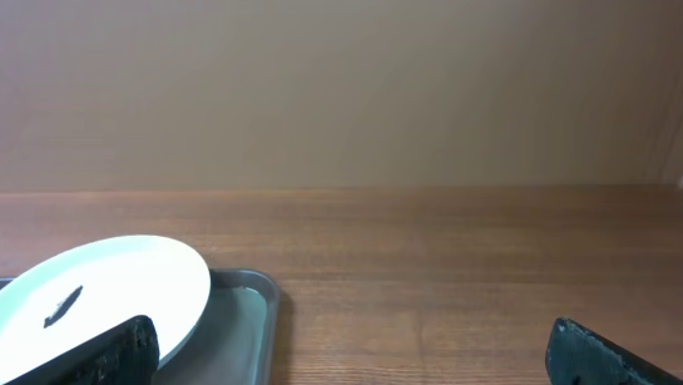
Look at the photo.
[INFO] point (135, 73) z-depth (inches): 21.7
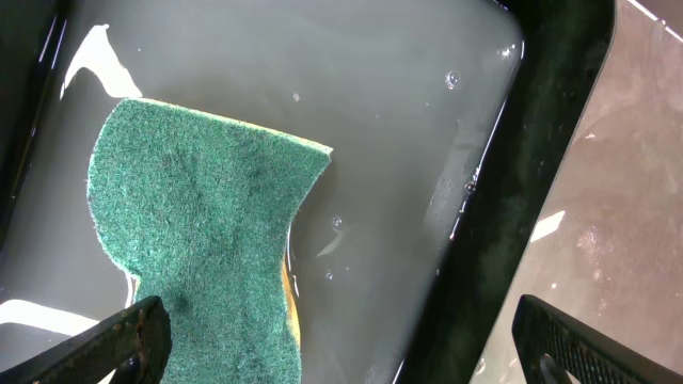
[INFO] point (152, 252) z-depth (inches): 4.1
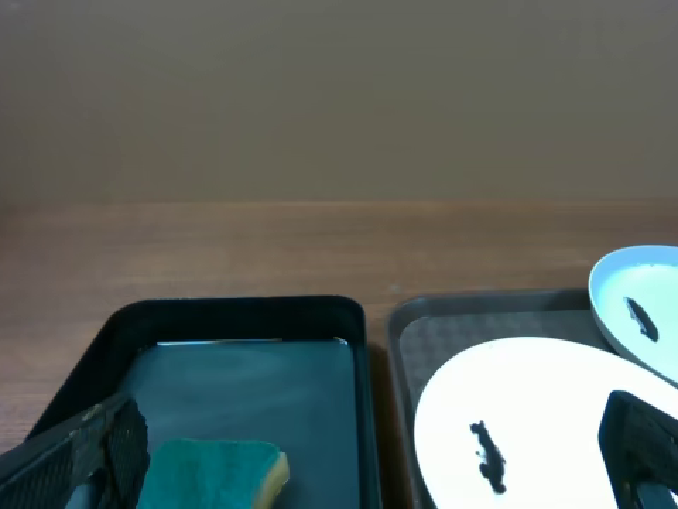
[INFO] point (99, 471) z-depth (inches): 3.3
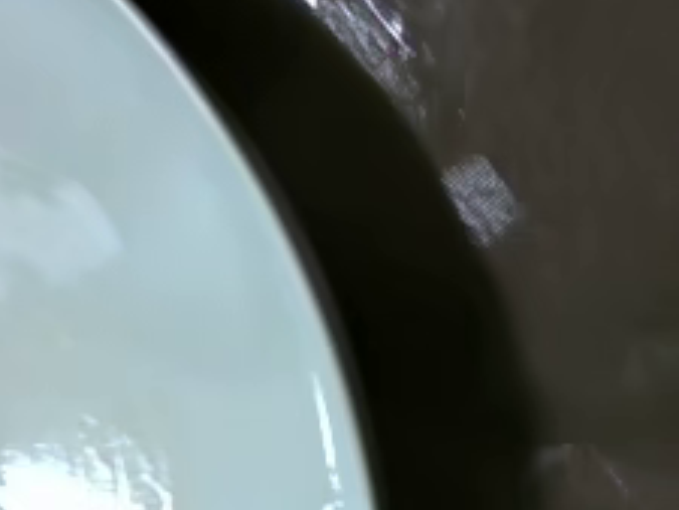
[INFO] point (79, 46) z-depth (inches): 4.9
